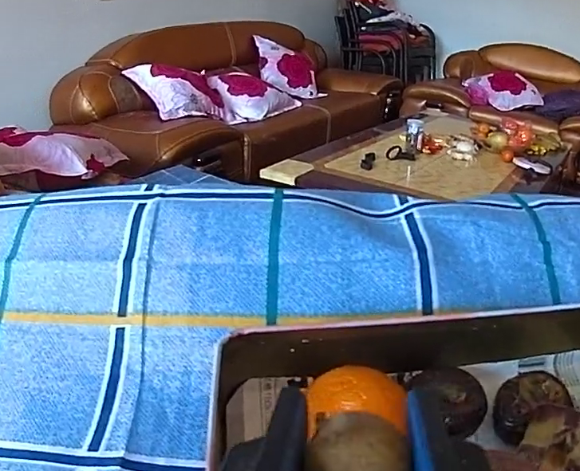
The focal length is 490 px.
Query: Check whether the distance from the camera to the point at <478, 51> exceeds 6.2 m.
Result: no
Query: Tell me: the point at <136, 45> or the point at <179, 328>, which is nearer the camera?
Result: point at <179, 328>
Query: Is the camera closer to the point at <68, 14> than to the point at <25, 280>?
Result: no
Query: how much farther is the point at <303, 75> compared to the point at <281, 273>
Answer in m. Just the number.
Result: 2.67
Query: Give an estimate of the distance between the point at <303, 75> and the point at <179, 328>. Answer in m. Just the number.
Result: 2.88
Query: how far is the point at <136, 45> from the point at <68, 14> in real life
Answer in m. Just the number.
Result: 0.41
